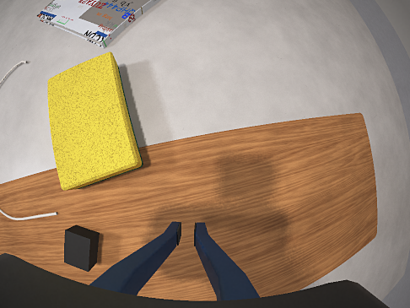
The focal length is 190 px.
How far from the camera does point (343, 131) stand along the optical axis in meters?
0.205

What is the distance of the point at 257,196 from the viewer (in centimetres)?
17.4

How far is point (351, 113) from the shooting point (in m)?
0.217

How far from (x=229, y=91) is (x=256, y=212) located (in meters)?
0.123

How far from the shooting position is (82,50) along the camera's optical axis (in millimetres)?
167

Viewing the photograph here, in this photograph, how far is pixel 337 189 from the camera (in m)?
0.192

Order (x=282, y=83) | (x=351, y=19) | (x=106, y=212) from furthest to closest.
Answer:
(x=351, y=19) → (x=282, y=83) → (x=106, y=212)

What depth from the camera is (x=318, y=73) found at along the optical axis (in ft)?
0.701

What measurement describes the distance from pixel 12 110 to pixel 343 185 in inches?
16.87

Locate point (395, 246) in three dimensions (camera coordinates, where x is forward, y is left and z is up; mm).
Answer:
(216, -405, -182)

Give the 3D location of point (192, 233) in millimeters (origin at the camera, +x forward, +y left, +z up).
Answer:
(160, 11, -71)

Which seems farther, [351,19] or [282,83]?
[351,19]

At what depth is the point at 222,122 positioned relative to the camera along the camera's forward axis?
0.180 m

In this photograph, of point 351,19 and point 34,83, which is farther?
point 351,19

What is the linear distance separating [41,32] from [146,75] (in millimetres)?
200

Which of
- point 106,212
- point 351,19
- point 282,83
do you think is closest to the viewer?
point 106,212

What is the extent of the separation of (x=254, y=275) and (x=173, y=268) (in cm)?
8.4

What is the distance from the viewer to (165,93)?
6.89 inches

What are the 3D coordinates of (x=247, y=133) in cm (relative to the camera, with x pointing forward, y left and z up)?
(18.0, -4.1, 2.0)

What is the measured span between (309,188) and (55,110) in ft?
0.862

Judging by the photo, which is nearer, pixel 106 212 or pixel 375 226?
pixel 106 212

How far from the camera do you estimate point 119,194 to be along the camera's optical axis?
0.504 ft

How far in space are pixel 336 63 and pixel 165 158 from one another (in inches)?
11.41
